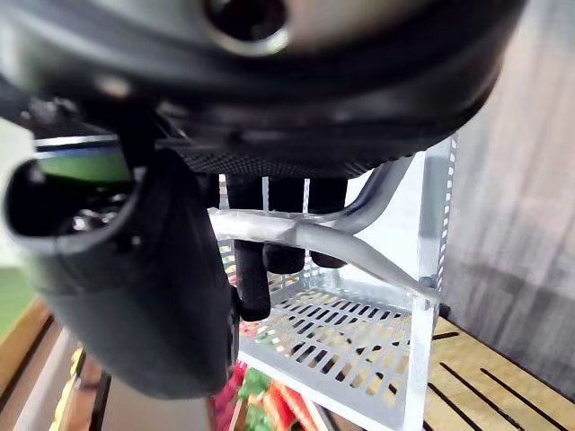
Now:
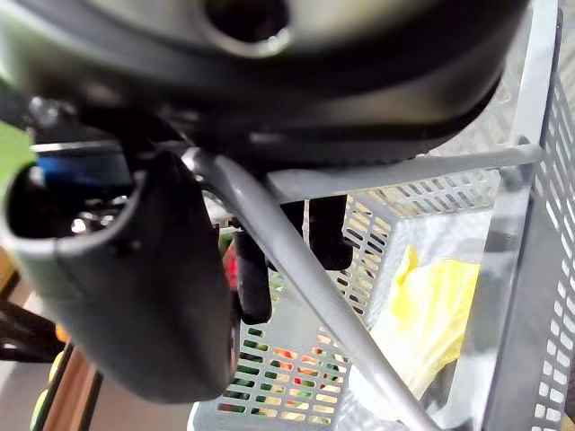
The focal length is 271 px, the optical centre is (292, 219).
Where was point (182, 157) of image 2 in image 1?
moved
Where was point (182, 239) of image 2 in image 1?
on the gripper
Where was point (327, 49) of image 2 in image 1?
on the gripper
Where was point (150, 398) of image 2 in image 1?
on the gripper
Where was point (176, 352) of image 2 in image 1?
on the gripper
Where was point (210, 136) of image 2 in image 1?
on the gripper
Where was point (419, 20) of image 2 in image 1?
on the gripper
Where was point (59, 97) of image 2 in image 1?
on the gripper
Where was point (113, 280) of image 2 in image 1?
on the gripper
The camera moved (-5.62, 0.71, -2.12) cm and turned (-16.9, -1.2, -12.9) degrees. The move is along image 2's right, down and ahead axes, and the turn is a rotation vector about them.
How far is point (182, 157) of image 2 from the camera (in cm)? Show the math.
In image 1: it moved, so can't triangulate
Depth ≈ 5.9 cm
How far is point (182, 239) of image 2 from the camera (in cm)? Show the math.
In image 1: it moves with the camera, so can't triangulate
Depth ≈ 5.2 cm
